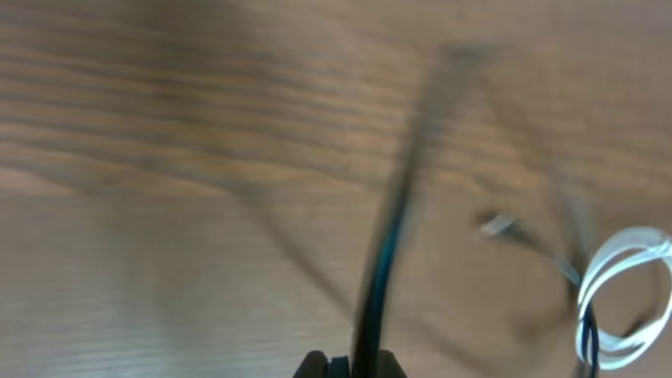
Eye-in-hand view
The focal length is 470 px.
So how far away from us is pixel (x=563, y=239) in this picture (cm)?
33.1 cm
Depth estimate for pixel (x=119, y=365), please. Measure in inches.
9.2 in
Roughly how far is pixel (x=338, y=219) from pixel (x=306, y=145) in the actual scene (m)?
0.048 m
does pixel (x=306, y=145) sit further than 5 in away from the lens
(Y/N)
Y
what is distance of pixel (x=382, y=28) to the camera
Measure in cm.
31.0 cm
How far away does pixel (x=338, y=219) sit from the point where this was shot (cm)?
28.1 cm
